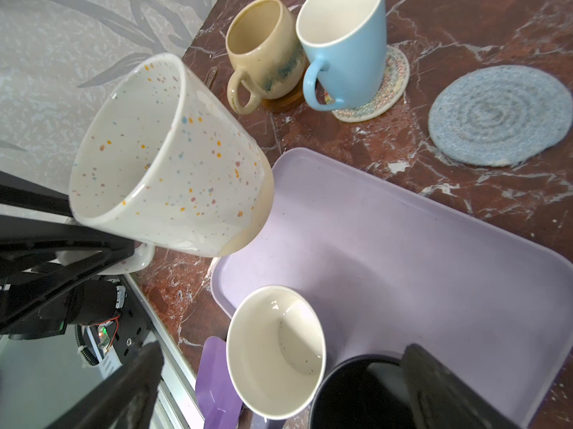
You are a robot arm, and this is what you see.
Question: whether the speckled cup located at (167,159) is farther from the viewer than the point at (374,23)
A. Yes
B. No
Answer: B

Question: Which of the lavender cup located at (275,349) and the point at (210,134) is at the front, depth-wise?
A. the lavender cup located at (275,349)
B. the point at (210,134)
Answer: B

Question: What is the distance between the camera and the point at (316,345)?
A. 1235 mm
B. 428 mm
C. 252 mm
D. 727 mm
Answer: C

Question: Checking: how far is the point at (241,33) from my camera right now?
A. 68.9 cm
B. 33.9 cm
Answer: B

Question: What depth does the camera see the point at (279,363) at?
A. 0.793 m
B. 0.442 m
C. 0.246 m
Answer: C

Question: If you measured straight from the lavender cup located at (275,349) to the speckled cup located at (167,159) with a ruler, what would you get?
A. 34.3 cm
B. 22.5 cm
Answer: B

